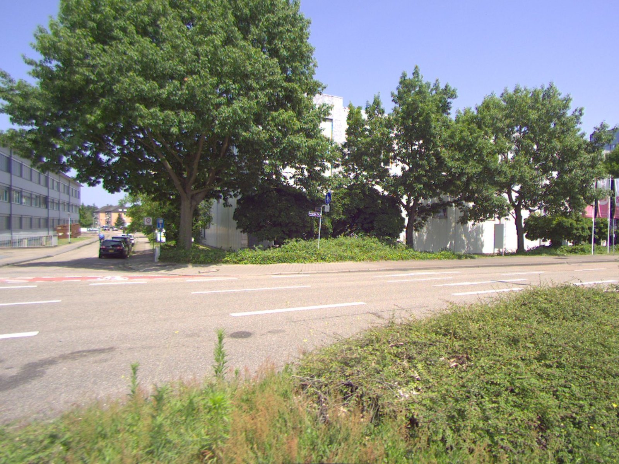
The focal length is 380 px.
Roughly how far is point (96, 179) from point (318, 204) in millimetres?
15745

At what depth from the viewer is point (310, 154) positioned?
22.5 m

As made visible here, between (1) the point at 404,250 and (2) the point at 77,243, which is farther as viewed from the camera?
(2) the point at 77,243

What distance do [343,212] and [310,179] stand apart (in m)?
3.92

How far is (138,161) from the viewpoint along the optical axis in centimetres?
2220

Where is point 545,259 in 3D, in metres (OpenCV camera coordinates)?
(15.34, 1.71, 23.90)

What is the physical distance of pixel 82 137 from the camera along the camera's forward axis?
17.9 metres

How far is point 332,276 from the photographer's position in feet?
45.5

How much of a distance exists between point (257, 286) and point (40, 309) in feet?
16.3

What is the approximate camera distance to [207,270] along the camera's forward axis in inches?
671

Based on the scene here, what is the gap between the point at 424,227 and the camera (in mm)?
39534

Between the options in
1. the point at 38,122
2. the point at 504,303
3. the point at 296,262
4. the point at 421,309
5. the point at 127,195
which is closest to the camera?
the point at 504,303

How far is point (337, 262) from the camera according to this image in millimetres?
18449

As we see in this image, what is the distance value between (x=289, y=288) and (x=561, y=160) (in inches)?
1050

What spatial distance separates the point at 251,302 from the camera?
8.37 metres

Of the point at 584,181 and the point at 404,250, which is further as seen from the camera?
the point at 584,181

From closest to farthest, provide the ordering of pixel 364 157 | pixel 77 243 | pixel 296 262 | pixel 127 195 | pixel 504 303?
pixel 504 303, pixel 296 262, pixel 364 157, pixel 127 195, pixel 77 243

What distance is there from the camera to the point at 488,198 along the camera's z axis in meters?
27.7

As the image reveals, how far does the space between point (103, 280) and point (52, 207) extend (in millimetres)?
73909

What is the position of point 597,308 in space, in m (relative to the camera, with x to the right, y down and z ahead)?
(2.91, 0.74, 3.69)

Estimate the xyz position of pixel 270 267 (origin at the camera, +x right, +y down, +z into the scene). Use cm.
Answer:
(-170, 153, 1697)

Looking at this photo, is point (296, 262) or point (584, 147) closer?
point (296, 262)

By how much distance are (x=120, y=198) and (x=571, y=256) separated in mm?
36837
